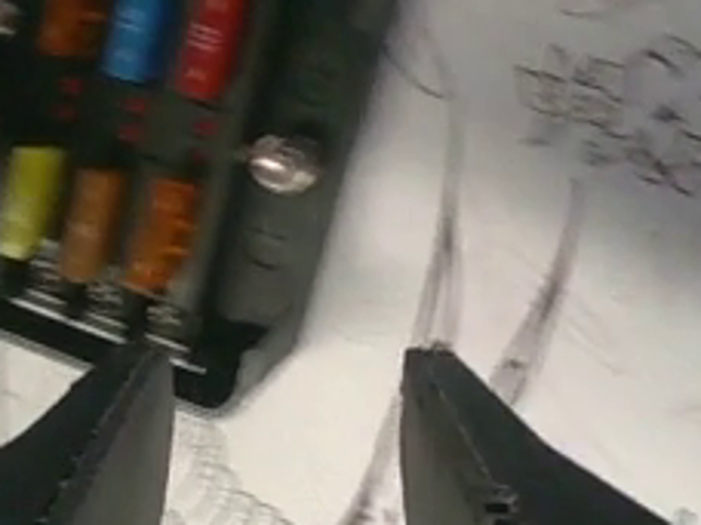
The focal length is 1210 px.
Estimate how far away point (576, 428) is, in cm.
22.0
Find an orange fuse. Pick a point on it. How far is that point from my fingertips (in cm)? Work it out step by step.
Where the fingertips would meet: pixel (255, 374), depth: about 14.9 cm
Orange fuse: pixel (164, 234), depth: about 20.5 cm
Forward = object depth - fingertip depth = 20.5 - 14.9 = 5.6 cm
Right of the fingertips: about -1.8 cm
Down from the fingertips: about -1.7 cm
Distance = sqrt(forward^2 + right^2 + down^2) = sqrt(5.6^2 + (-1.8)^2 + (-1.7)^2) = 6.1 cm
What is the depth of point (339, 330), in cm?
22.9
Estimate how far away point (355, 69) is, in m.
0.203
